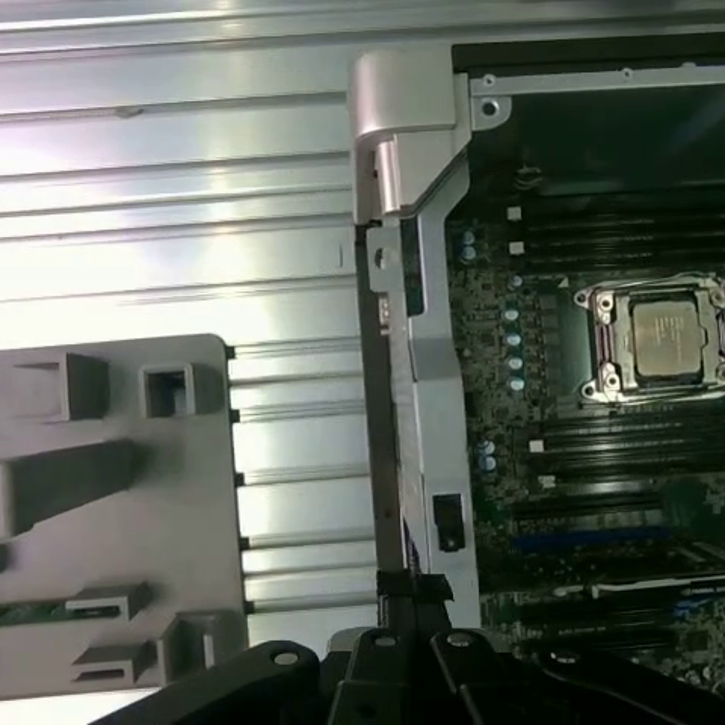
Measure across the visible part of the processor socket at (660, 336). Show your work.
Actual span ≈ 7.2 cm
Edges: (656, 280), (665, 399)
Apparent span = √((665 - 656)² + (399 - 280)²) = 119 px
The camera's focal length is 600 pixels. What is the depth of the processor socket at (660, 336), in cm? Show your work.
Depth = focal length × actual span / apparent span = 600 × 7.2 / 119 = 36.3 cm
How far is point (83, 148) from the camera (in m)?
0.377
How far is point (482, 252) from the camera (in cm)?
36.2
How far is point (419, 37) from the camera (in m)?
0.383
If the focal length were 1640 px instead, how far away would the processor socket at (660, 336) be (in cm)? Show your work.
Depth = focal length × actual span / apparent span = 1640 × 7.2 / 119 = 99.2 cm
